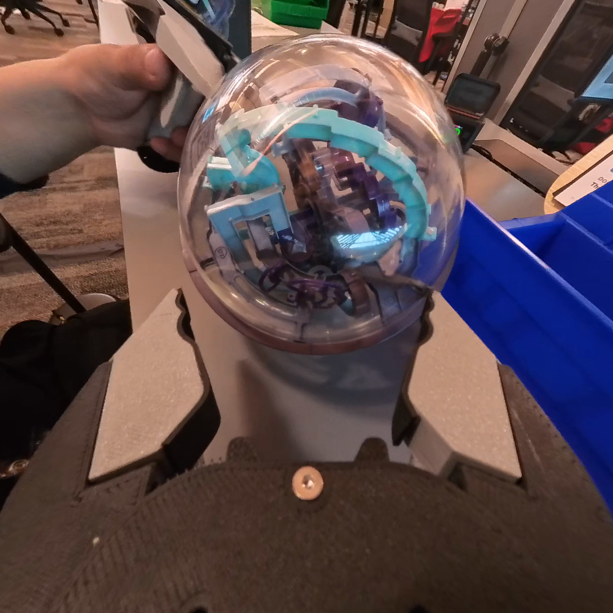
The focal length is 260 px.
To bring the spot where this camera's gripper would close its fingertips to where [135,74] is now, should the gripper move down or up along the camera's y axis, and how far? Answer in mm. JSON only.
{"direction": "up", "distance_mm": 151}

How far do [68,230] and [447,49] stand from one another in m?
3.030

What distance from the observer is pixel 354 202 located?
9.5 centimetres

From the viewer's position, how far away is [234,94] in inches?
3.74

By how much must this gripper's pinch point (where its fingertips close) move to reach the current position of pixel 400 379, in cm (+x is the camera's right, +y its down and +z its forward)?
(7.1, 6.8, 4.0)

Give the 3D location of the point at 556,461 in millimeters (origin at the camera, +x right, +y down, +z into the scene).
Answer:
(56, 35, 57)

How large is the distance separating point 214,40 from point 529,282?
0.287 metres

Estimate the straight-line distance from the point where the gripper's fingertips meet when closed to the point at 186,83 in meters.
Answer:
0.150

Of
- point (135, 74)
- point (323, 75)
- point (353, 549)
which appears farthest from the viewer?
point (135, 74)

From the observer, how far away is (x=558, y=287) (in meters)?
0.124

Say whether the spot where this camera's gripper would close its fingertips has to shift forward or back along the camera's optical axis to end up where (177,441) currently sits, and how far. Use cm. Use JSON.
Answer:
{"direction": "back", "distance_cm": 9.2}

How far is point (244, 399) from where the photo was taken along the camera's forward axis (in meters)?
0.168

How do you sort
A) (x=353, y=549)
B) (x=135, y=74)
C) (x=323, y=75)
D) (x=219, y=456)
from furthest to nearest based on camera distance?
(x=135, y=74) > (x=219, y=456) > (x=323, y=75) > (x=353, y=549)

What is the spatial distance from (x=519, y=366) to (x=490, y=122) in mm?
707

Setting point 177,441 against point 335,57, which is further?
point 335,57

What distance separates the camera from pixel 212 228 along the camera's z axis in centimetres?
10.0

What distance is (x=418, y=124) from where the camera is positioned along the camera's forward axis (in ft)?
0.326

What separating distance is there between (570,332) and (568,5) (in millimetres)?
820

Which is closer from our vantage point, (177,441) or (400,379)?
(177,441)

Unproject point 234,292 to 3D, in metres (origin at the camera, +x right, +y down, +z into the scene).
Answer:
(-0.030, -0.006, 0.106)

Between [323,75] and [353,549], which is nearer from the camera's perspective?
[353,549]

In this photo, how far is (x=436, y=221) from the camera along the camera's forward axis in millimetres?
107

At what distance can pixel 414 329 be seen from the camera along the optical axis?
0.220 metres

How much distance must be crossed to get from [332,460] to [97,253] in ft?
4.650

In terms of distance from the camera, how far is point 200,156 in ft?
0.323

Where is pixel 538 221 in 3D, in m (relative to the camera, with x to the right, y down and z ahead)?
(0.233, -0.085, 0.258)

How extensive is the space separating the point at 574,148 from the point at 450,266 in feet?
8.248
